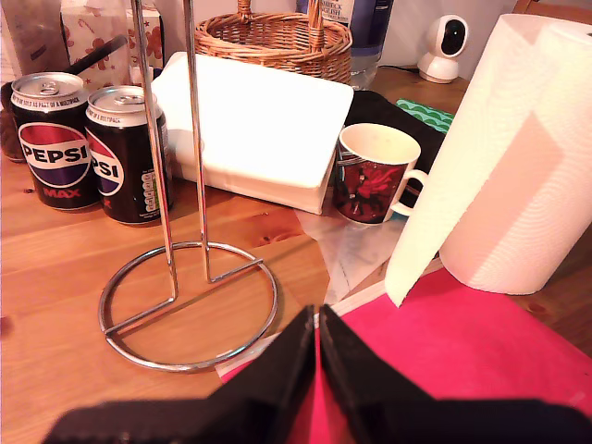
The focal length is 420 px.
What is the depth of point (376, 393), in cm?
8.0
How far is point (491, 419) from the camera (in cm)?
5.4
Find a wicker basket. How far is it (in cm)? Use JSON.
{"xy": [315, 50], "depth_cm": 50.2}
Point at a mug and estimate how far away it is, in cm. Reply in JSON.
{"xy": [368, 145], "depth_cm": 45.6}
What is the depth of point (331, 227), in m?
0.434
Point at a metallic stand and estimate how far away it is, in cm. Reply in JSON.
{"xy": [169, 240], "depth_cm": 28.8}
